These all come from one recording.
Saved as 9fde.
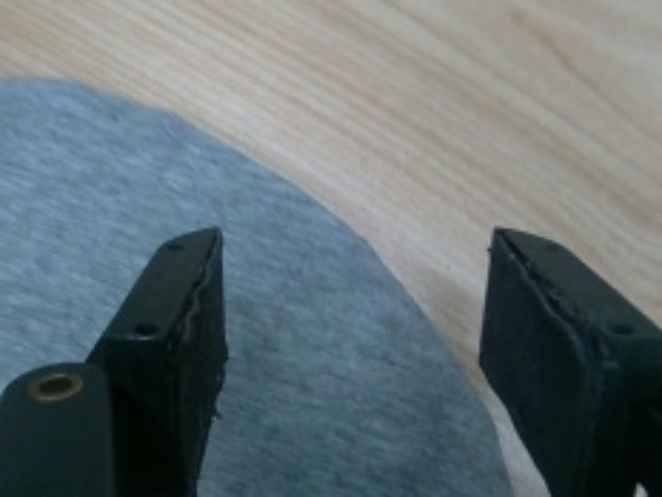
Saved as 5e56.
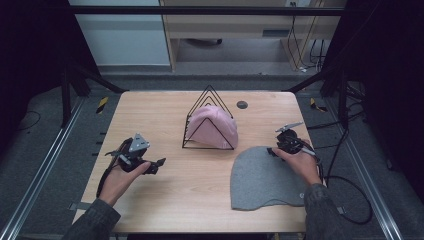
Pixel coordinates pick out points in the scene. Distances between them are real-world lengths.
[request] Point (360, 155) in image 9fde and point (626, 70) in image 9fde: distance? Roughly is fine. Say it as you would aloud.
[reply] six centimetres
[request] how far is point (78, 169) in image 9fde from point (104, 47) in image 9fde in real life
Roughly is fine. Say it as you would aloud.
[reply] three centimetres
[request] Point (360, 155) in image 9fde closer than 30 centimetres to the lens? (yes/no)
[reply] yes
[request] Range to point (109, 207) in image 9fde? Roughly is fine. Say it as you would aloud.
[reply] twelve centimetres
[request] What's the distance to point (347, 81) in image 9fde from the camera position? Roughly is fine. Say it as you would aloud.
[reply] fourteen centimetres
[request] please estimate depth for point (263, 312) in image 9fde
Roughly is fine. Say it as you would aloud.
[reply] twelve centimetres
